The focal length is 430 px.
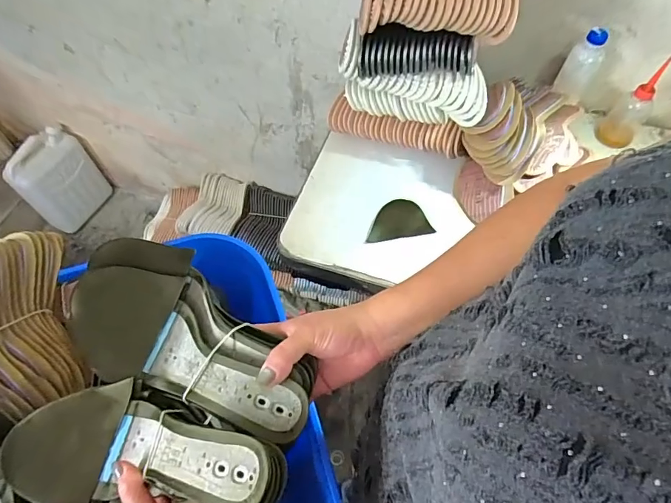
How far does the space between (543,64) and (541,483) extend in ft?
2.907

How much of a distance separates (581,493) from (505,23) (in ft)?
2.006

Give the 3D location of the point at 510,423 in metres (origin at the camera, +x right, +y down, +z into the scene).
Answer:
(0.069, 0.069, 0.169)

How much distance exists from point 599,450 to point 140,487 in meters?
0.337

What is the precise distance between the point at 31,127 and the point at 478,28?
173.7 centimetres

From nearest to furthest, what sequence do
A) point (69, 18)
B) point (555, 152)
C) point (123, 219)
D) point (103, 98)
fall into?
point (555, 152), point (69, 18), point (103, 98), point (123, 219)

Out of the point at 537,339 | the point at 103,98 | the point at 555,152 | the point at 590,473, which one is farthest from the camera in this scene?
the point at 103,98

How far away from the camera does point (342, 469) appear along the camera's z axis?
48.80 inches

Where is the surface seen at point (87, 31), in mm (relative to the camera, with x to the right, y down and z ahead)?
(-667, -591, 1153)

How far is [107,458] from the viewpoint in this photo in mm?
375

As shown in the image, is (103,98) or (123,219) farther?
(123,219)

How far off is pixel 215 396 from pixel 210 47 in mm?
978

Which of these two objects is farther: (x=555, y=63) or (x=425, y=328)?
(x=555, y=63)

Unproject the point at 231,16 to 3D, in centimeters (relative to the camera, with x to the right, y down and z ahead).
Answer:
(-24.0, -54.3, 99.8)

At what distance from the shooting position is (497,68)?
0.841 metres

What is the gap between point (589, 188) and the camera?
236 millimetres

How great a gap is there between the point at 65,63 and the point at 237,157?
1.880 feet

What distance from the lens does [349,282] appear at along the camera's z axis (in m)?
0.732

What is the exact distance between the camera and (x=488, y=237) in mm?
382

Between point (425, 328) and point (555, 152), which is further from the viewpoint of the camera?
point (555, 152)

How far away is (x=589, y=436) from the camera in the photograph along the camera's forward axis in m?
0.150

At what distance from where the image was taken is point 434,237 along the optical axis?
73.9cm

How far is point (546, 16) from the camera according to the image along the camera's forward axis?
0.772 meters
